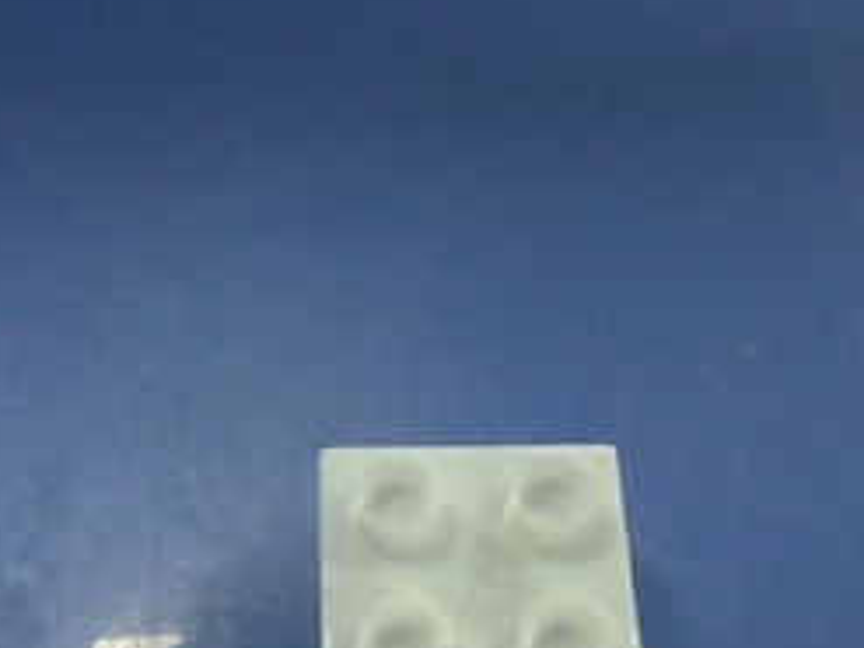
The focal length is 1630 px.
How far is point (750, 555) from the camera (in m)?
0.190
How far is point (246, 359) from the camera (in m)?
0.201
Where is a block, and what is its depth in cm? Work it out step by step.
Location: (477, 562)
Edge pixels: (322, 592), (630, 588)
Apparent size = √((630 - 322)² + (592 - 588)²) = 308 px
True size ≈ 3.1 cm
Depth = focal length × true size / apparent size = 1630 × 3.1 / 308 = 16.4 cm
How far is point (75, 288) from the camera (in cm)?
20.6
